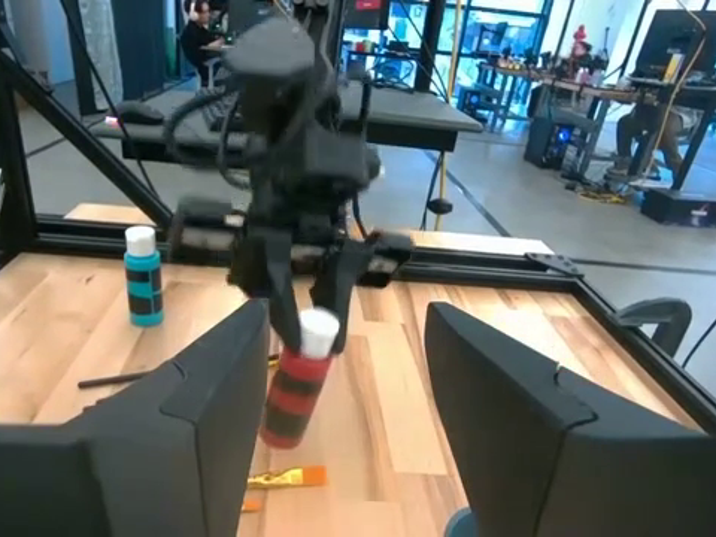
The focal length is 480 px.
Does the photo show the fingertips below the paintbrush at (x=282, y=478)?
no
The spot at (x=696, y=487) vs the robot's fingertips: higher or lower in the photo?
lower
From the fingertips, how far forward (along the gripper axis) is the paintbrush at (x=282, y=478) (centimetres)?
about 17.1 centimetres
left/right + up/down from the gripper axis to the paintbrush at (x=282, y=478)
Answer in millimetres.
31 millimetres left, 200 millimetres down
